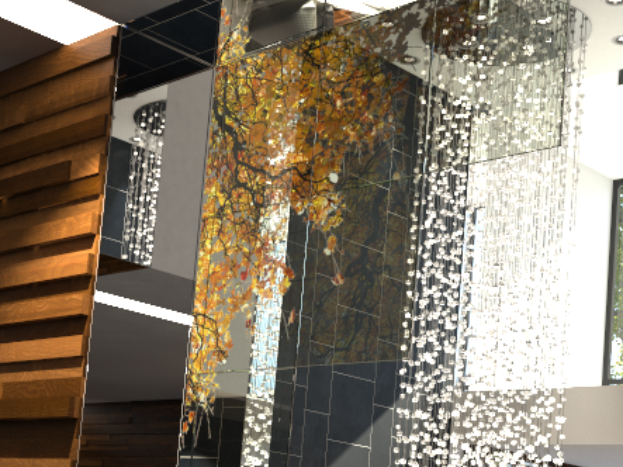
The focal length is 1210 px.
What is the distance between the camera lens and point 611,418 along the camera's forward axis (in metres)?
10.4

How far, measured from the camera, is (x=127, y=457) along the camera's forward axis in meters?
2.72

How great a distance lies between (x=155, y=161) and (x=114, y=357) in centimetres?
49

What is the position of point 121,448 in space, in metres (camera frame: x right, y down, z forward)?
(-0.43, 0.49, 2.72)

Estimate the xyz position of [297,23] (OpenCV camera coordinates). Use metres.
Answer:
(-0.04, -0.46, 2.84)

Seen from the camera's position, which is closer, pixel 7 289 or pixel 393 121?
pixel 7 289

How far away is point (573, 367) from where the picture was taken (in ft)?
41.9

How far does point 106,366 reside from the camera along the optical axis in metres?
2.71

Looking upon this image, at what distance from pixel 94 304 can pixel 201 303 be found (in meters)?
1.60

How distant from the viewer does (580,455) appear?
448 inches

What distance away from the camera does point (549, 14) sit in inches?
143

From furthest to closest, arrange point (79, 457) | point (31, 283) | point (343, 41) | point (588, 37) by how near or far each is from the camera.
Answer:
point (588, 37) > point (343, 41) > point (31, 283) > point (79, 457)

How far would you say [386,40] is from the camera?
402cm

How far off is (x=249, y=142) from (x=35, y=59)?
4.42 feet

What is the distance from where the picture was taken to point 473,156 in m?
3.67

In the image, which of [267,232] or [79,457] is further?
[267,232]

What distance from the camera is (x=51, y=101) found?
2.98 m

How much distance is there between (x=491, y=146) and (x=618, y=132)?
908 centimetres

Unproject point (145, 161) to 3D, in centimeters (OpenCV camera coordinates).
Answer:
(-39, -17, 288)

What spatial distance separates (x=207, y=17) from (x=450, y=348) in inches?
285

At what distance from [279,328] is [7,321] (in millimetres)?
1309

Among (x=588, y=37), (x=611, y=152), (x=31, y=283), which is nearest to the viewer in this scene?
(x=31, y=283)
